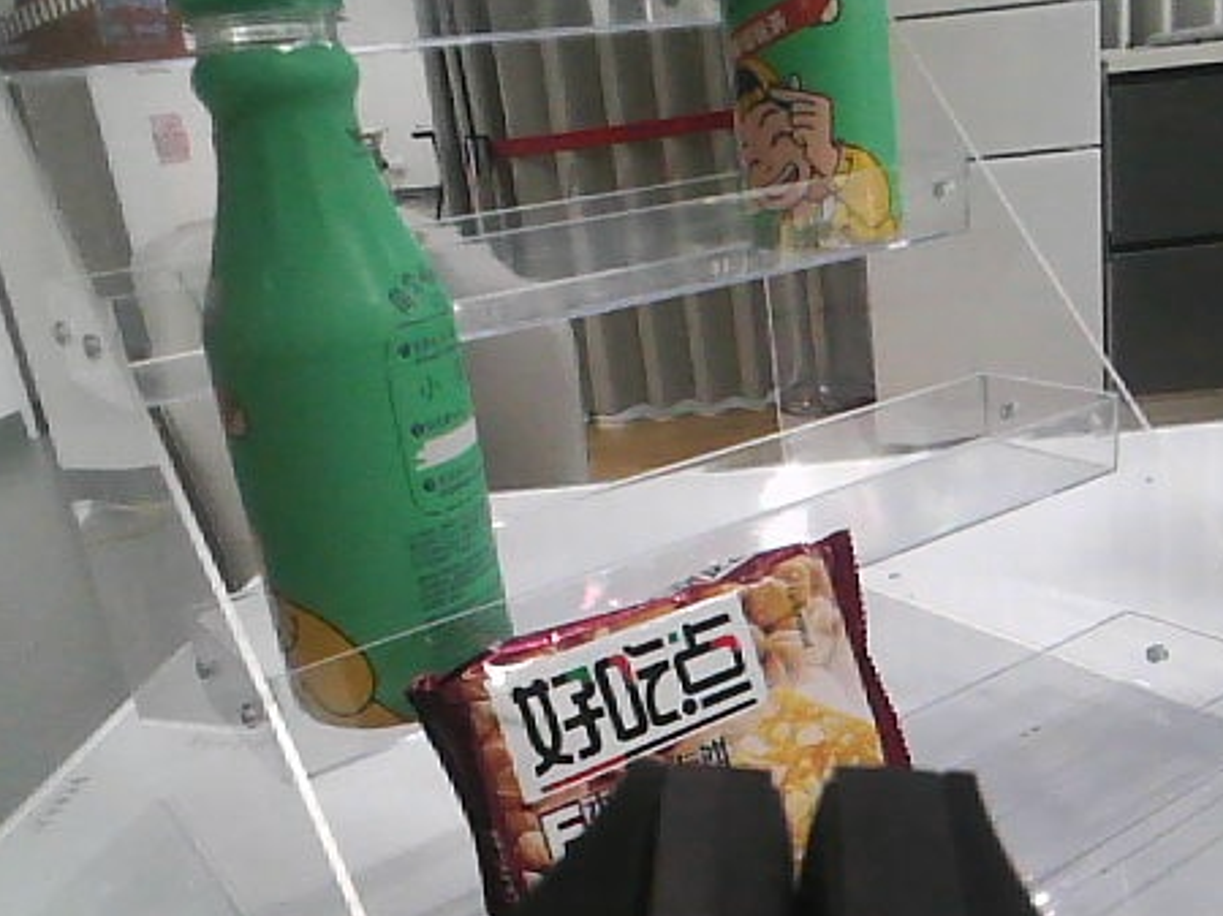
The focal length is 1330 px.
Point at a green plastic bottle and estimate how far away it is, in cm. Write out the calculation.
Pixel: (332, 354)
Endpoints: (211, 362), (450, 309)
Apparent span = √((450 - 211)² + (362 - 309)²) = 245 px
True span ≈ 6.2 cm
Distance = focal length · true span / apparent span = 1330 · 6.2 / 245 = 33.7 cm
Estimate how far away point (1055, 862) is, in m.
0.46
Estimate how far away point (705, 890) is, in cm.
9.4
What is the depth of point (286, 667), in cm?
38.4
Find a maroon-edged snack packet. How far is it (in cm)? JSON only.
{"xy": [743, 672], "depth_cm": 38.6}
